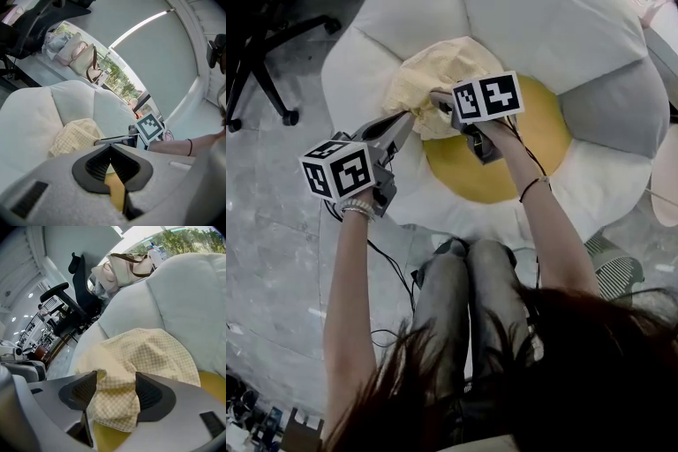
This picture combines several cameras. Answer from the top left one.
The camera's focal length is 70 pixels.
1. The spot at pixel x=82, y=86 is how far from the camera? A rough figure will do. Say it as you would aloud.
Thirty-one centimetres
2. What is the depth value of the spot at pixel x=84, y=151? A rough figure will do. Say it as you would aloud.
Eight centimetres
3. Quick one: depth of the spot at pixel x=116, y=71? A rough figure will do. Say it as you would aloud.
One hundred three centimetres
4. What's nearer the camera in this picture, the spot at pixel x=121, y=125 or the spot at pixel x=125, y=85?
The spot at pixel x=121, y=125
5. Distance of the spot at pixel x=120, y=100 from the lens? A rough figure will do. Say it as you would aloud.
Fifty-six centimetres
